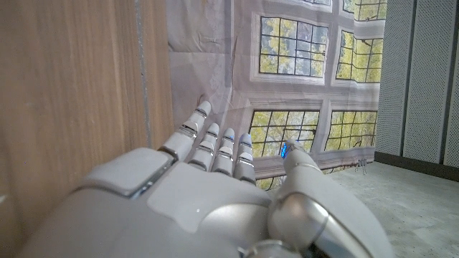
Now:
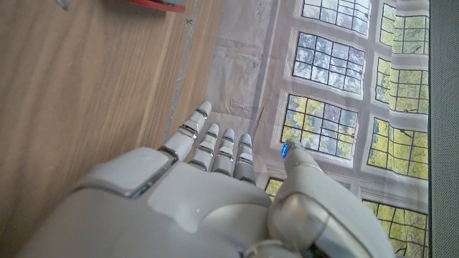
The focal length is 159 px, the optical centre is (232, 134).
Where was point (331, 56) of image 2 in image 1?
out of view
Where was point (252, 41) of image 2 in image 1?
out of view
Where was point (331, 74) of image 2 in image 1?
out of view
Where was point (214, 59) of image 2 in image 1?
out of view
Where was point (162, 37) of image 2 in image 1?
out of view
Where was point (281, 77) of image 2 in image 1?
out of view
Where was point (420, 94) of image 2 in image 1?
out of view
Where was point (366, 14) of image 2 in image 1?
out of view
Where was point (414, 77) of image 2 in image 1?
out of view
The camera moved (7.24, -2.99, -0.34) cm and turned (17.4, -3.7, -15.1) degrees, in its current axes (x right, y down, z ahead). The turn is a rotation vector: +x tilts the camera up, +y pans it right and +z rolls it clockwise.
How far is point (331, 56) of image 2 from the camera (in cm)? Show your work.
In image 1: out of view, so can't triangulate
Depth by eye: about 59.6 cm
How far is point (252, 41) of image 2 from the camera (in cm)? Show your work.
In image 1: out of view, so can't triangulate
Depth by eye: about 59.5 cm
